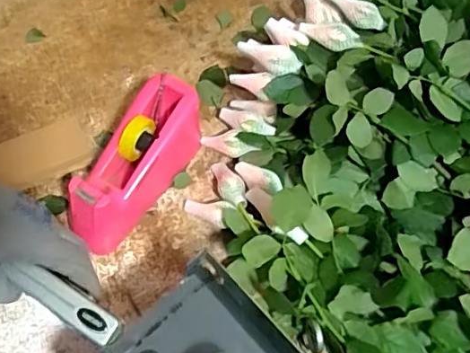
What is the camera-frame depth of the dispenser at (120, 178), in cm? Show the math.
Edges: (194, 88), (79, 236)
True size parallel to the image plane ≈ 21.9 cm
Size in the image = √((194 - 79)² + (236 - 88)²) = 187 px
Focal length ≈ 530 px
Distance from the camera = focal length × true size / size in the image = 530 × 21.9 / 187 = 62.1 cm
